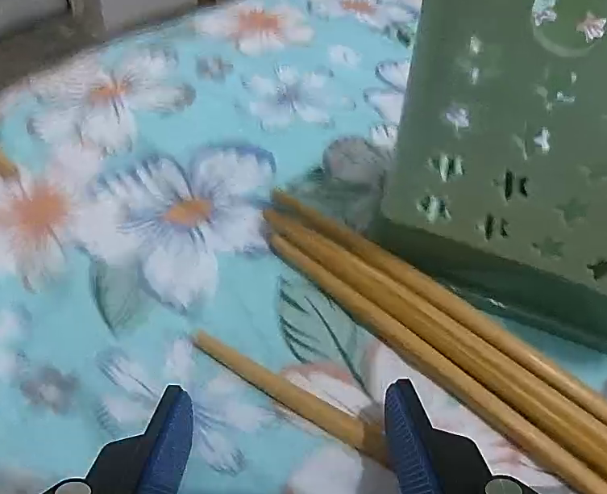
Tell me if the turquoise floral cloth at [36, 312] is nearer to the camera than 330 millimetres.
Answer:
yep
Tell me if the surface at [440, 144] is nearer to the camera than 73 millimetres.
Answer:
nope
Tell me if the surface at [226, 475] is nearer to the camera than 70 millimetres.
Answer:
nope
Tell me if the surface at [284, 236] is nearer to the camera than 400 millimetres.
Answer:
yep
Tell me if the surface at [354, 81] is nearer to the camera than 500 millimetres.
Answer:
yep
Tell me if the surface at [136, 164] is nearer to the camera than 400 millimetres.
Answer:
yep
